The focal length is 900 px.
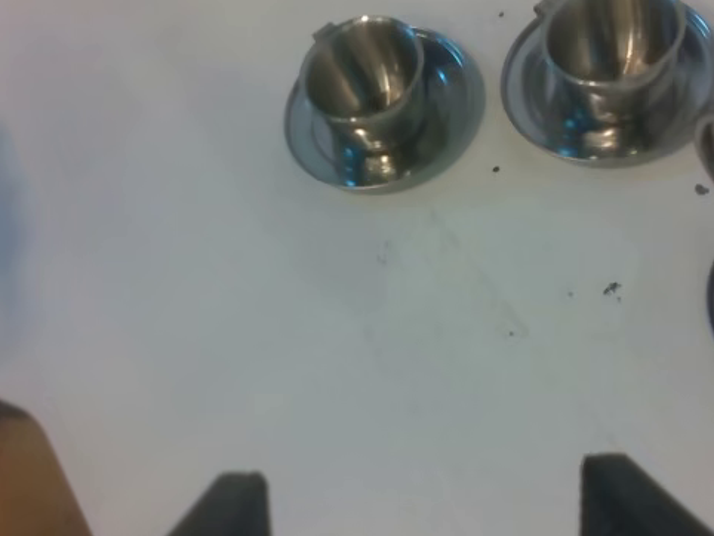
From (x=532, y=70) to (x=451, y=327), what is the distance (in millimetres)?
127

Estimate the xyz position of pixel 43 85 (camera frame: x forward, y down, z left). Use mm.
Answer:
(528, -104, 178)

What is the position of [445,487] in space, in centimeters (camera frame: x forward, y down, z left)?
(34.9, 8.5, -3.4)

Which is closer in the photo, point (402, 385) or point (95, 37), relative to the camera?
point (402, 385)

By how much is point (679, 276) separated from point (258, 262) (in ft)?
0.615

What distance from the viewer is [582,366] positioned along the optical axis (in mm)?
352

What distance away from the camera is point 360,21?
1.347 ft

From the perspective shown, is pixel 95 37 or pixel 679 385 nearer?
pixel 679 385

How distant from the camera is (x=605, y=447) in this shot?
13.22 inches

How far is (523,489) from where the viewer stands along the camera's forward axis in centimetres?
33.9

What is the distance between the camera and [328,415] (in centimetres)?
37.8

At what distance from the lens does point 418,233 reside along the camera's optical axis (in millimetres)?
404

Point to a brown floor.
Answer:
(2, 511)

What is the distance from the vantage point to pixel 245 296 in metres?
0.419

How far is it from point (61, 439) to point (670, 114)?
1.003 ft

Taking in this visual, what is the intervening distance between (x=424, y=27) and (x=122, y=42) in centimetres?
18.0

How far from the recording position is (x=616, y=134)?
1.258 ft
